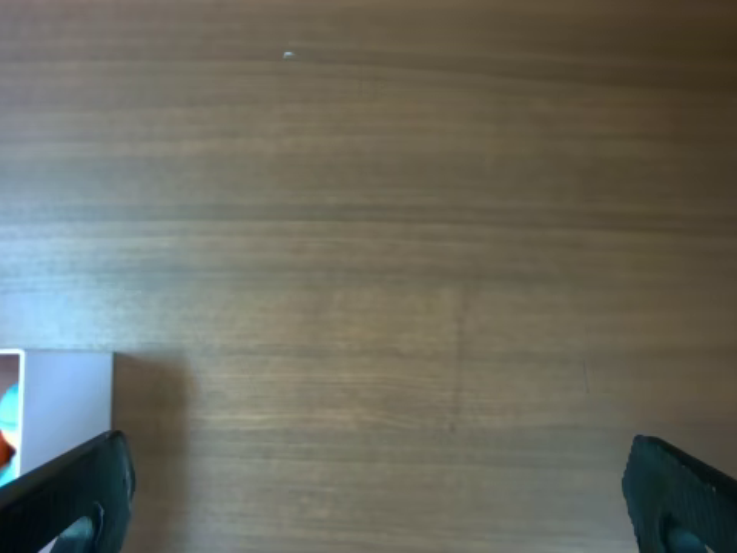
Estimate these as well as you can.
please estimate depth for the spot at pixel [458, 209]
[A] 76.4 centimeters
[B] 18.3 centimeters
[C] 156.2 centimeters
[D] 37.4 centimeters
[D]
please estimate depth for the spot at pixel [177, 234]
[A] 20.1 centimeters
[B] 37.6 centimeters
[B]
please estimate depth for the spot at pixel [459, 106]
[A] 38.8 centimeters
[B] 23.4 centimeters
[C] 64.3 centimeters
[A]
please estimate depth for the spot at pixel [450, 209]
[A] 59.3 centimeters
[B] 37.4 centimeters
[B]
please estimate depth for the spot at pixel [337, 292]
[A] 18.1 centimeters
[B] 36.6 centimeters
[B]
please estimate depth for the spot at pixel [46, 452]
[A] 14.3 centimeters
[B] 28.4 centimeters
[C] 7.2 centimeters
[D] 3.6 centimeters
[B]
